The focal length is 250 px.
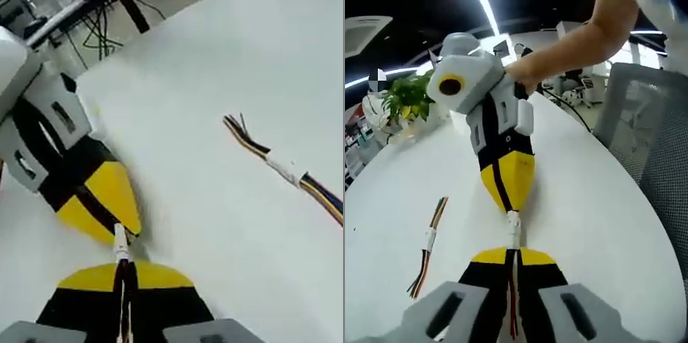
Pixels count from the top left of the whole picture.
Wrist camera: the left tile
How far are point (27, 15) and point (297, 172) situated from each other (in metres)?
6.248

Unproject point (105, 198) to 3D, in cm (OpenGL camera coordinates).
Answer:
(-3.9, -1.7, -14.7)

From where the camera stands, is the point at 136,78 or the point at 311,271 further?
the point at 136,78

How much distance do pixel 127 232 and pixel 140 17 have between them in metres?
0.694

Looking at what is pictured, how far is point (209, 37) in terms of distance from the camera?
0.359 m

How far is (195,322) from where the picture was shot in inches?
2.66

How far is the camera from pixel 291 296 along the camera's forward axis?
11.3 cm

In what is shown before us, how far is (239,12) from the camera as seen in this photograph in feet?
1.279

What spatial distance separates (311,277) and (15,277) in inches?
9.59

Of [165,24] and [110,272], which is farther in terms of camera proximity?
[165,24]

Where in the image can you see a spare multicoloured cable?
(302, 182)

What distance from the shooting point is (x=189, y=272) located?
0.147 m

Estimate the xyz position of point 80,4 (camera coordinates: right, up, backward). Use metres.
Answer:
(-0.176, 0.352, -0.414)

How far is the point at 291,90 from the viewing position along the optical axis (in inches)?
8.23

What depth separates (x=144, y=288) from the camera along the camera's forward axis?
89mm

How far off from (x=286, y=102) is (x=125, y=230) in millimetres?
172

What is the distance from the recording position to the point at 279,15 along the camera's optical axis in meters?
0.318

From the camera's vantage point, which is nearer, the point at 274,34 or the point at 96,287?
the point at 96,287
